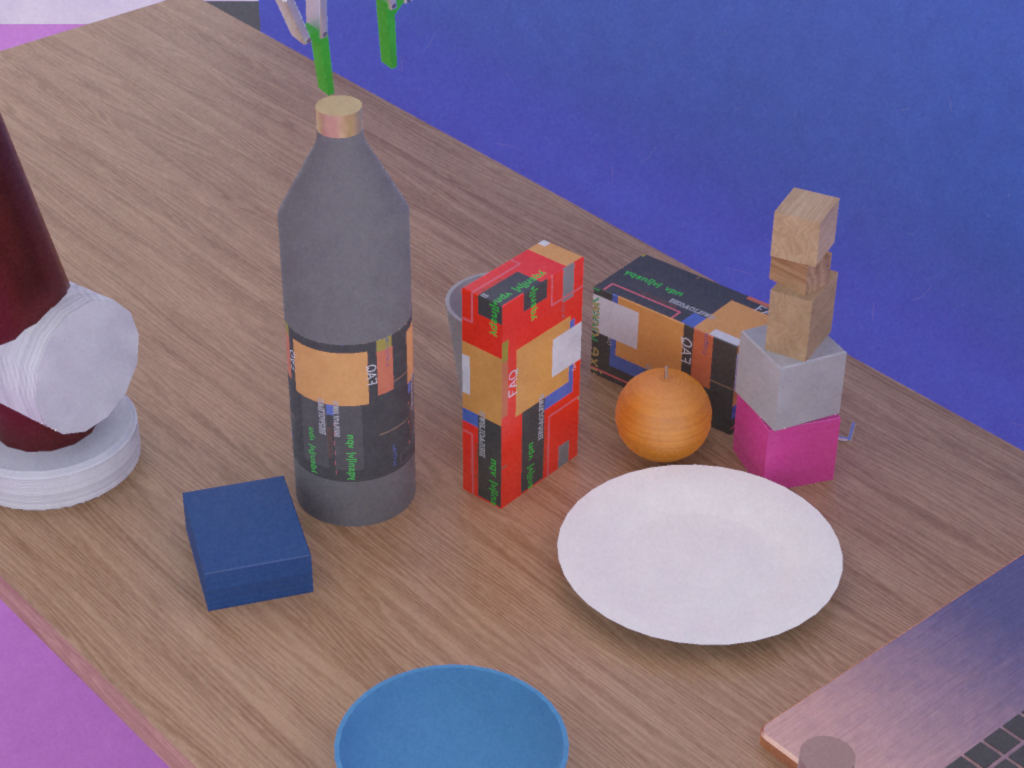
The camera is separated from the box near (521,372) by 1.4 metres.
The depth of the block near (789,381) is 1.4 metres.
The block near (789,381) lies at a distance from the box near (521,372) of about 0.2 metres.
